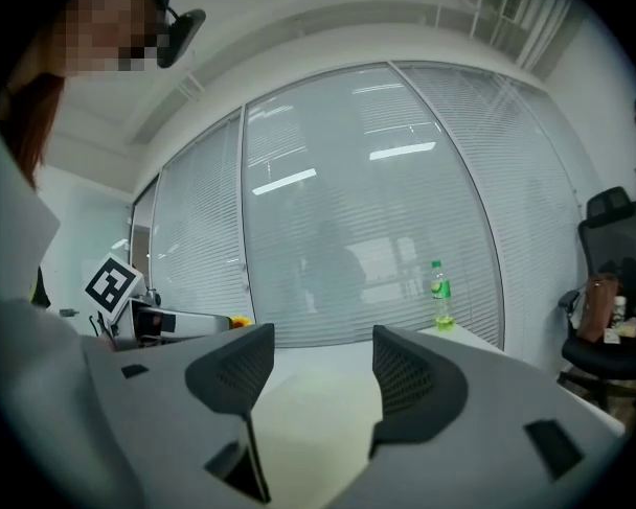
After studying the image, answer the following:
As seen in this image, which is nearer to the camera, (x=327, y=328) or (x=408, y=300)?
(x=408, y=300)

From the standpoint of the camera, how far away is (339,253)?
0.621m

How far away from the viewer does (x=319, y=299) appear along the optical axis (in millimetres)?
628

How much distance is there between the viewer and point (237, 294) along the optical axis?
0.719 meters

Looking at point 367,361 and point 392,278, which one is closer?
point 367,361

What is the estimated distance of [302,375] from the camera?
42.0 cm

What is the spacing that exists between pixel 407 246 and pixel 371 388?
0.488m

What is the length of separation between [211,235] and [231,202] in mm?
226

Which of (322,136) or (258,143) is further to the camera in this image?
(258,143)

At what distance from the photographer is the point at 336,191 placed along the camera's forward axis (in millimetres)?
639

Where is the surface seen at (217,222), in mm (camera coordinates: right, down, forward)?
(-579, -183, 808)

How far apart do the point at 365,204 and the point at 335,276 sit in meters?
0.318

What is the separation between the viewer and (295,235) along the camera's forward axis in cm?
67.2

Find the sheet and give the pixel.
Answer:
[300,425]

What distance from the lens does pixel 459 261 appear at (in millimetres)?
491

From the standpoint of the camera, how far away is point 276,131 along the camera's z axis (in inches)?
29.77

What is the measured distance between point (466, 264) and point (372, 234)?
1.333 feet

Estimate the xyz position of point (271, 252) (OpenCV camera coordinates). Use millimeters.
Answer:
(-209, -9, 693)
